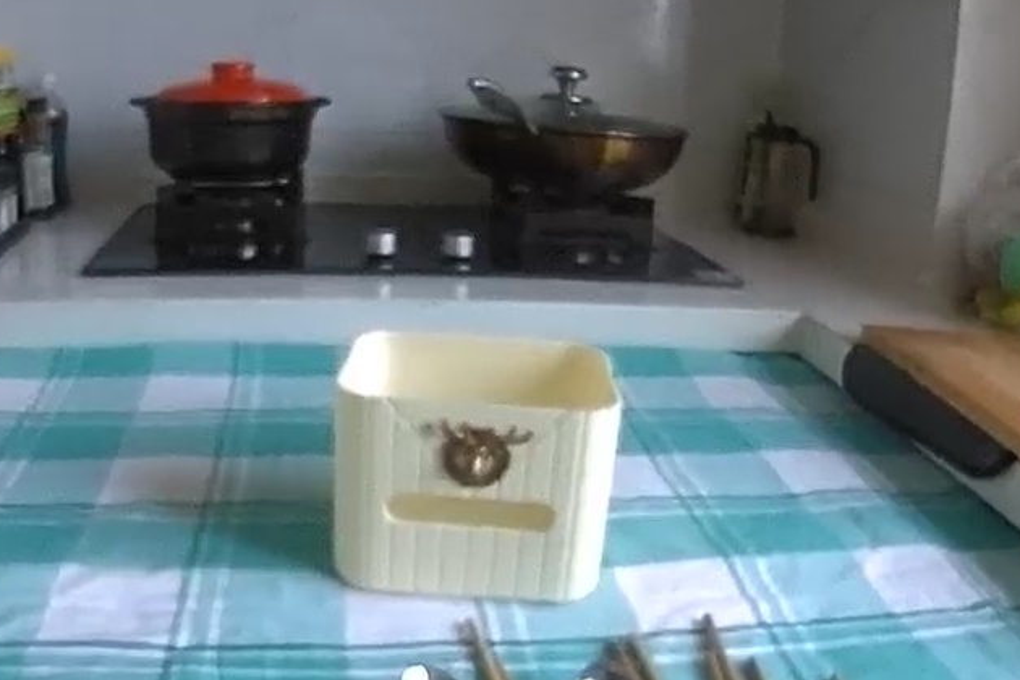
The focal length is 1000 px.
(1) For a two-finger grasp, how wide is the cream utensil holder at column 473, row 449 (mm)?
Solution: 158 millimeters
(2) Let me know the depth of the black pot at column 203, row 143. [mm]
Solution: 1132 millimeters
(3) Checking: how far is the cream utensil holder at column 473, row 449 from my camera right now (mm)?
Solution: 555 millimeters
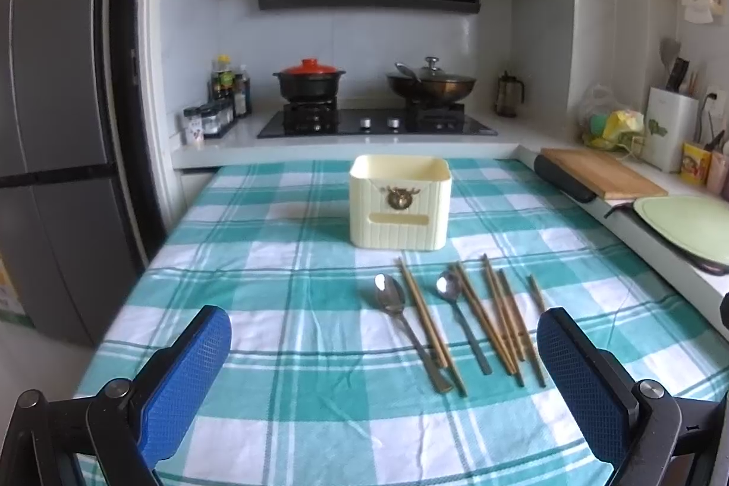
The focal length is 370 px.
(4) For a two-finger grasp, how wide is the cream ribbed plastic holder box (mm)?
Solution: 160 millimeters
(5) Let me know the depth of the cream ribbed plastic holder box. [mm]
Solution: 569 millimeters
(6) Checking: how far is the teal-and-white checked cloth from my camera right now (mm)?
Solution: 272 millimeters
